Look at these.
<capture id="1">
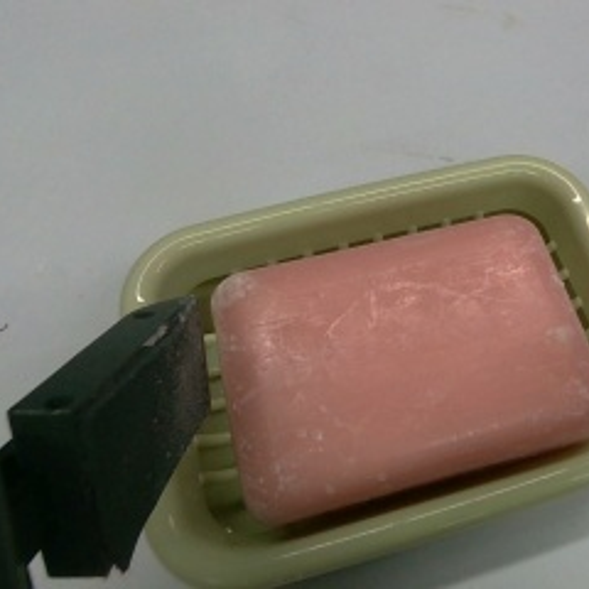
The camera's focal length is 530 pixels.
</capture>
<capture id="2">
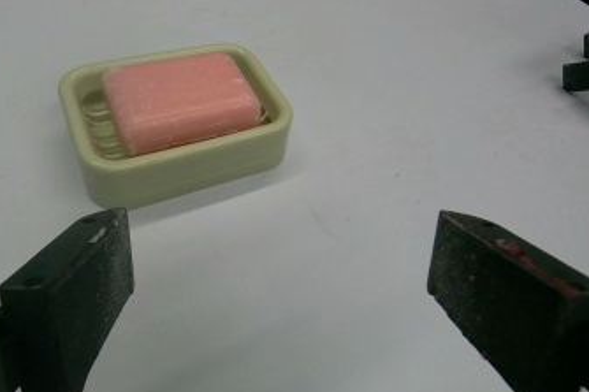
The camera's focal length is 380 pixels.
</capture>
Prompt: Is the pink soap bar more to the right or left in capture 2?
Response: left

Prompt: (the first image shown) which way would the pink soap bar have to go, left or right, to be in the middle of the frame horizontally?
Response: left

